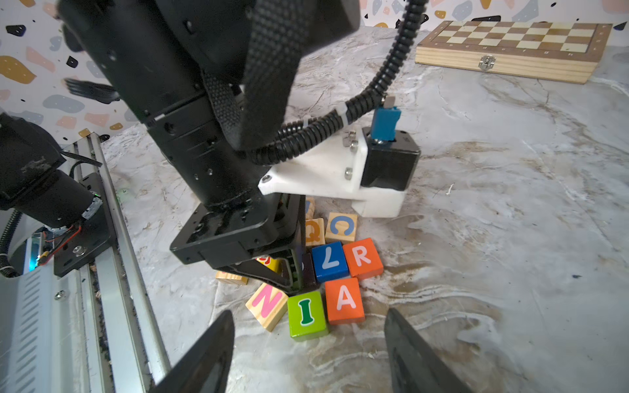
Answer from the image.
Give the depth of the blue block at pixel (328, 255) relative to the camera.
Answer: 20.9cm
Right or left: which way to slide the gripper toward the blue block at pixel (328, 255)?
Answer: Right
